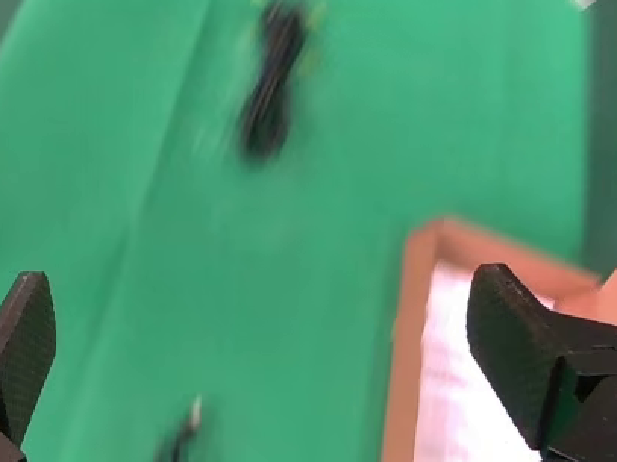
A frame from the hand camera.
How far apart, point to point, are the box at pixel (402, 382) and point (560, 308)? No need to be exact.
=> 18 cm.
How far apart, point to point, are point (37, 324) and point (417, 394)? No need to be exact.
=> 45 cm.
How far apart, point to point, are point (310, 290) and point (134, 196)? No need to be exact.
=> 16 cm.
How far apart, point to point, are point (488, 391) and point (441, 255)? No need to be exact.
=> 12 cm.
Compare the depth of point (37, 324) and point (441, 255). Which is farther?
=> Point (441, 255).
From the camera's viewpoint, is point (560, 308) closer in than point (310, 290)? Write 1 for yes and 0 for no.
=> 0
Report the depth value at the box at pixel (402, 382). No need to be exact.
=> 55 cm.
please estimate depth for point (417, 394)
No need to be exact.
=> 54 cm.
